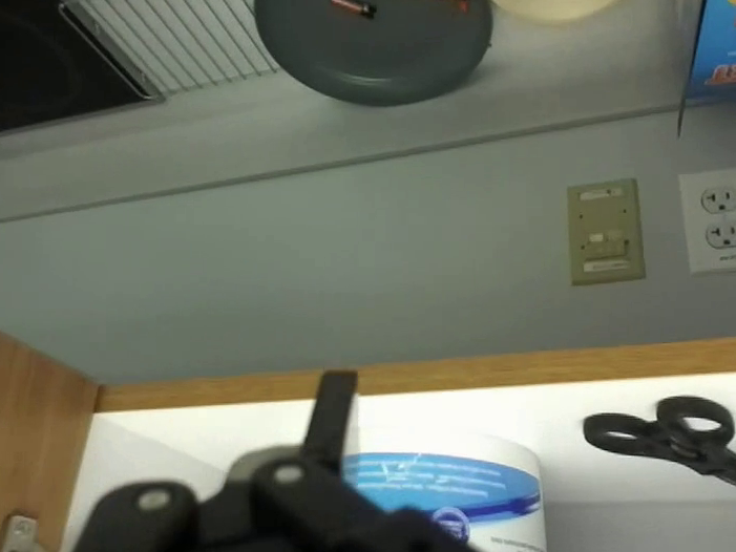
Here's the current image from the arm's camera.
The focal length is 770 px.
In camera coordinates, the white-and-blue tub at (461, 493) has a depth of 0.417 meters.
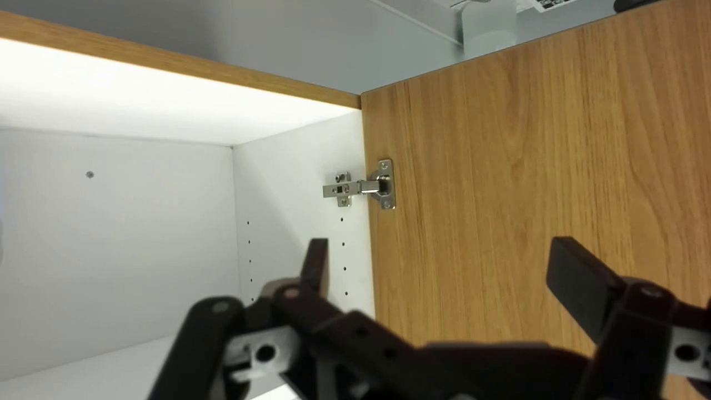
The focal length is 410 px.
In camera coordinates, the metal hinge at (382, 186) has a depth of 0.457 meters.
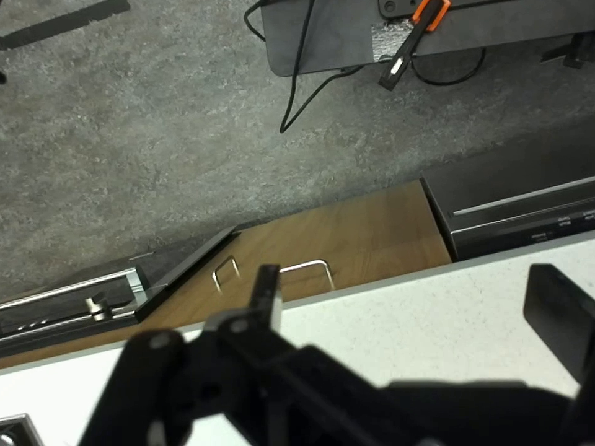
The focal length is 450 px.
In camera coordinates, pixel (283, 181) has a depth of 1.467 meters.
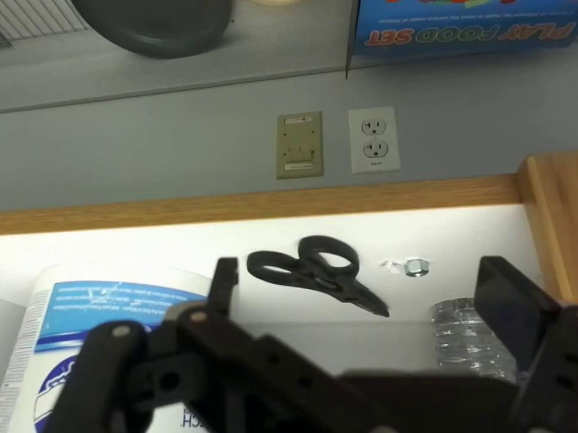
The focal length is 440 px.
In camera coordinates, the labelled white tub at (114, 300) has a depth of 0.298 meters.
